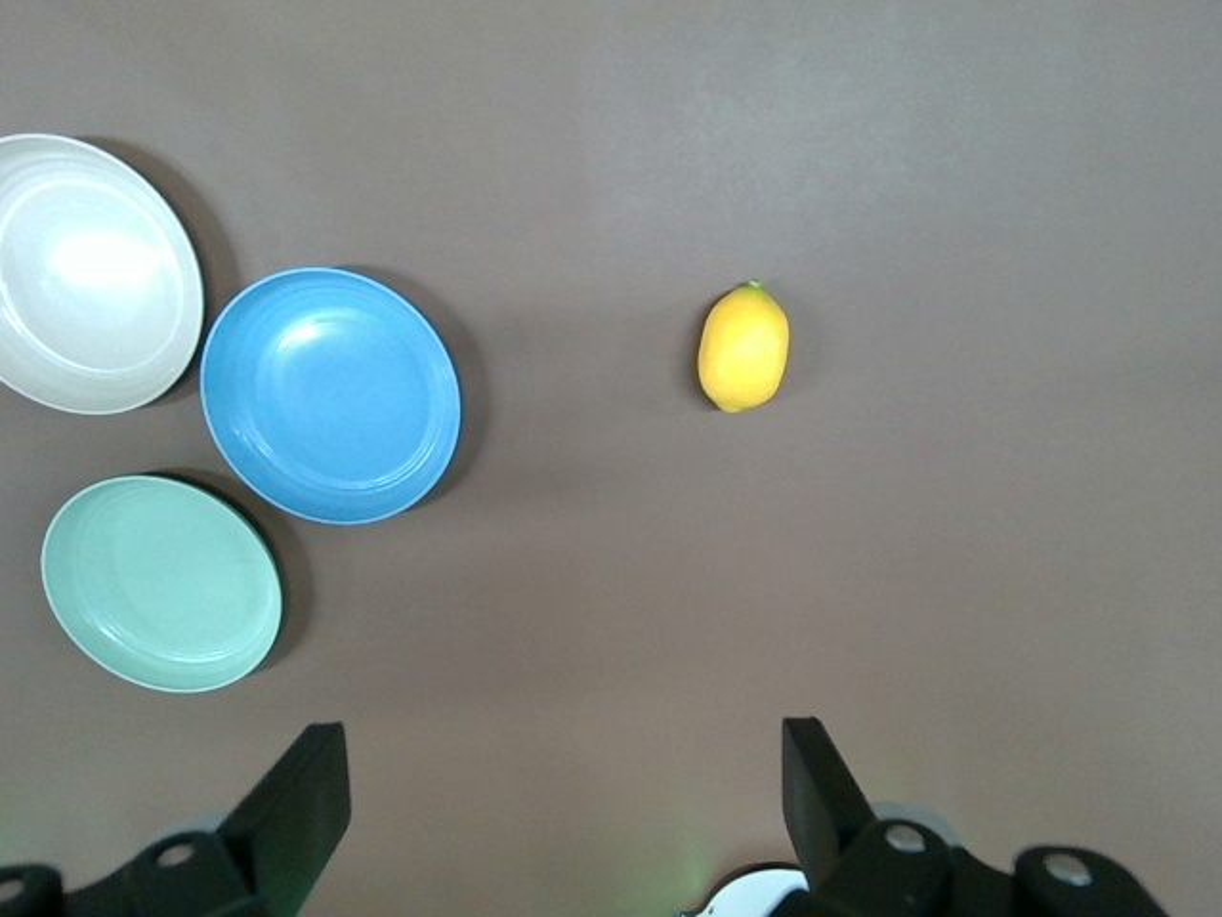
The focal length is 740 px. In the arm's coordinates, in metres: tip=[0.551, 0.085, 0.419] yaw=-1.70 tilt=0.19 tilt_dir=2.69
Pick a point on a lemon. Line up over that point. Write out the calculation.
Lemon: at (745, 342)
Where the gripper would land: (629, 378)
Error right in the picture ≈ 0.080 m
Error up in the picture ≈ 0.036 m
Picture right, in the arm's axes = (cos(yaw), sin(yaw)) = (cos(-1.70), sin(-1.70)) = (-0.129, -0.992)
Picture up, in the arm's axes = (-sin(yaw), cos(yaw)) = (0.992, -0.129)
Move = error right × picture right + error up × picture up = 0.080 × (-0.129, -0.992) + 0.036 × (0.992, -0.129) = (0.025, -0.084) m
Target = tip + move = (0.551, 0.085) + (0.025, -0.084) = (0.576, 0.001) m
Length of the move = √(0.025² + (-0.084)²) = 0.088 m
Lined up before the move (within 0.02 m)? 0.088 ≥ 0.02, so no
